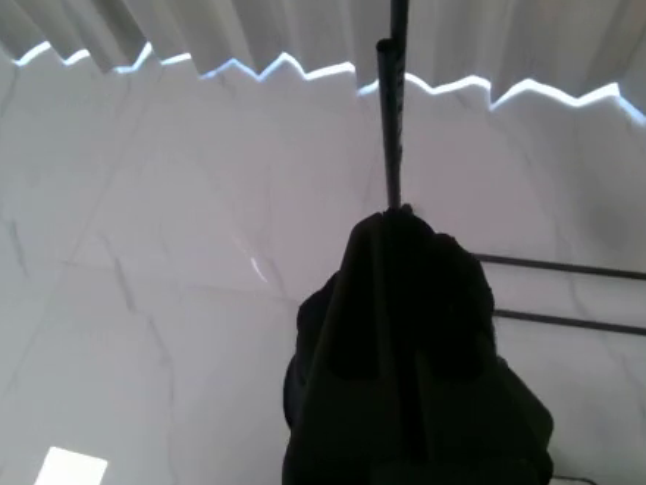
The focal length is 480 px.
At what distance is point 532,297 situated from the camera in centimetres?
114.9

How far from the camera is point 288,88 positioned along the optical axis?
4.929 ft

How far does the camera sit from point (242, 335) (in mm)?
1207

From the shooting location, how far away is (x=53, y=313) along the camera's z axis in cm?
129.6

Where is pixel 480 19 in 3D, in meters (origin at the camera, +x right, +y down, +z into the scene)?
(0.398, -0.562, 1.189)

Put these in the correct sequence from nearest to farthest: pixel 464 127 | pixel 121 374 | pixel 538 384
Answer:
pixel 538 384
pixel 121 374
pixel 464 127

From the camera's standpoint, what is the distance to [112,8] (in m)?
1.463

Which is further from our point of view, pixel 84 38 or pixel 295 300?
pixel 84 38

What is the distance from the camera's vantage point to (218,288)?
127.0 centimetres

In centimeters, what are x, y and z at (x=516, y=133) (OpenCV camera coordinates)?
(55.0, -31.2, 134.2)

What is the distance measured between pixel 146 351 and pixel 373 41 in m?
1.014

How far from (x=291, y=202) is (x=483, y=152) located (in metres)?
0.559

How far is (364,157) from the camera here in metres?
1.374

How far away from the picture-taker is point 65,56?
5.452 ft

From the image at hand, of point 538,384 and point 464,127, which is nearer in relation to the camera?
point 538,384

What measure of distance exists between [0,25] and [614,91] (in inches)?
75.61

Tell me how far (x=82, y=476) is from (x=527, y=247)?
3.910ft

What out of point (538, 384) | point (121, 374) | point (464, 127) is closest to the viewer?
point (538, 384)

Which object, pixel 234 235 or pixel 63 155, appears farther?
pixel 63 155

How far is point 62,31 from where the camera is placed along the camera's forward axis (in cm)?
156.2

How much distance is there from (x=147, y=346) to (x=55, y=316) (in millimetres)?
280

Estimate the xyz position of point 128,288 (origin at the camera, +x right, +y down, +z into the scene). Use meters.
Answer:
(-0.518, 0.124, 1.301)

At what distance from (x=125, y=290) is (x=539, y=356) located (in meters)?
1.058
